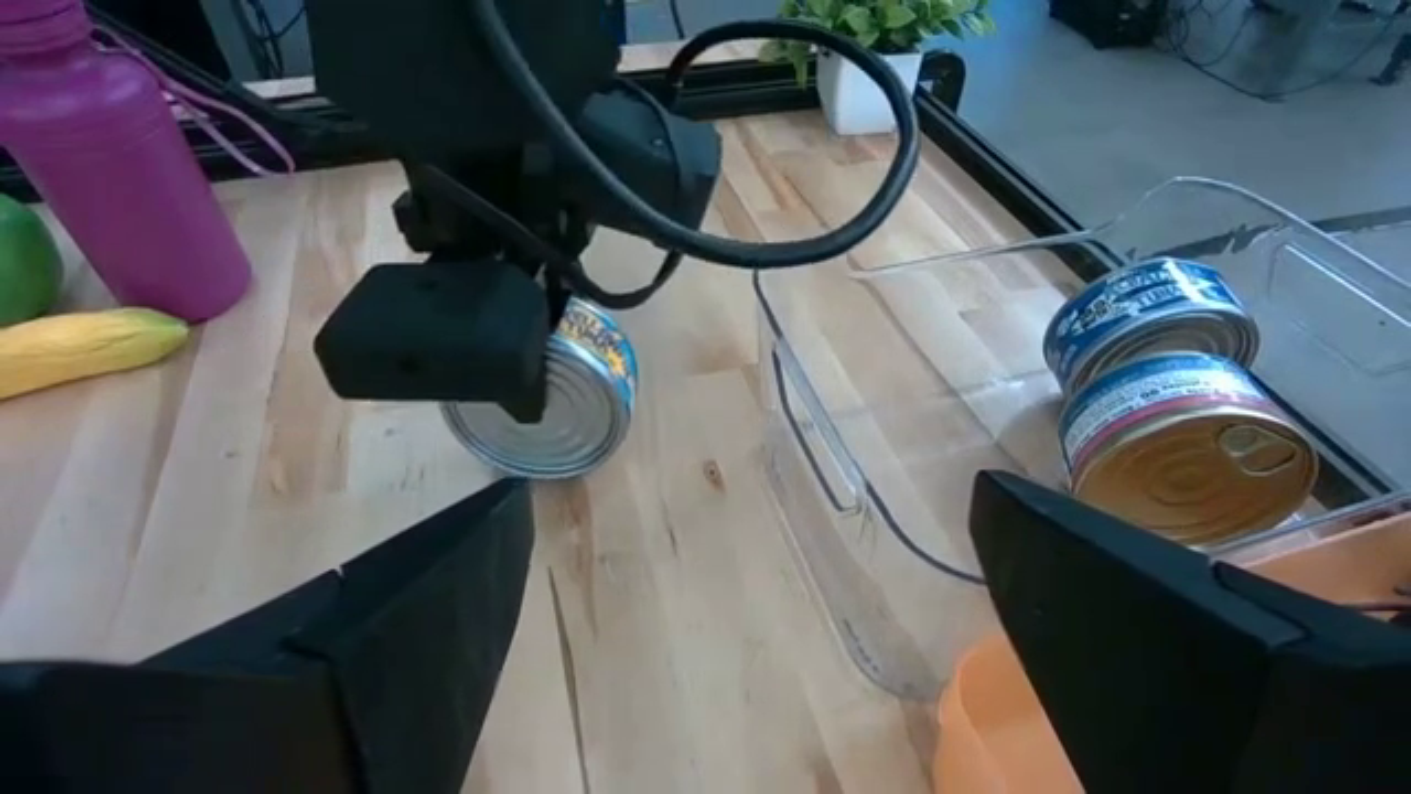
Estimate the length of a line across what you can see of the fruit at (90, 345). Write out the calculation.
Real size ≈ 3.2 cm
Endpoints: (83, 313), (97, 373)
Apparent size = √((97 - 83)² + (373 - 313)²) = 62 px
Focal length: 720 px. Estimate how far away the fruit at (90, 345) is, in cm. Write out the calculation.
Depth = focal length · real size / apparent size = 720 · 3.2 / 62 = 37.2 cm
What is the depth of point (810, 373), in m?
0.400
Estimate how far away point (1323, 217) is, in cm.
212.1
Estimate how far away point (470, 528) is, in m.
0.084
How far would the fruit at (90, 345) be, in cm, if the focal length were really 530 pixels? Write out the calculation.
Depth = focal length · real size / apparent size = 530 · 3.2 / 62 = 27.4 cm
